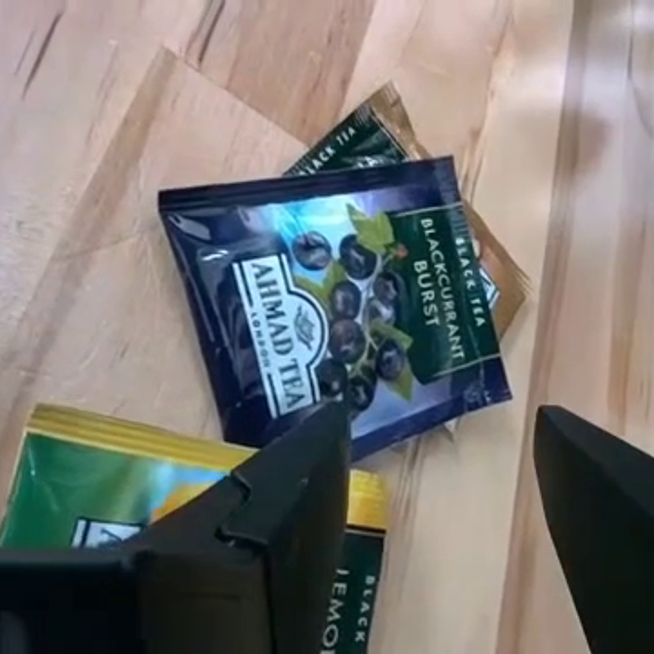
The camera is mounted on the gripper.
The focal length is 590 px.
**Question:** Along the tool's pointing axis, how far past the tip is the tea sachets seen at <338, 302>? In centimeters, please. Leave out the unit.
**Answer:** 3

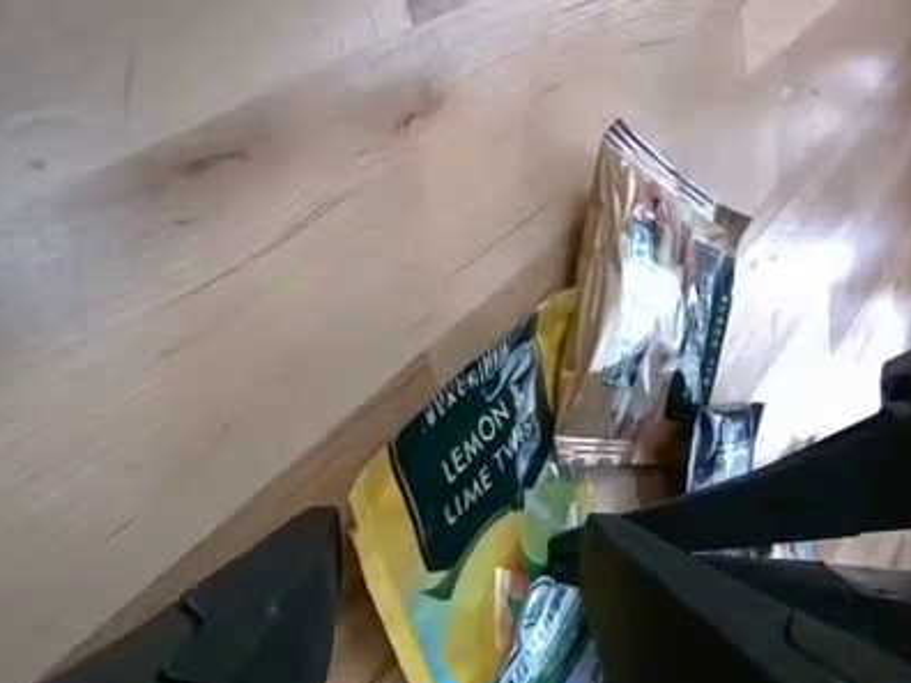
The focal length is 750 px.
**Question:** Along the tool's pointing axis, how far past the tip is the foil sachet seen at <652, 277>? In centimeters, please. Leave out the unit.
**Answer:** 5

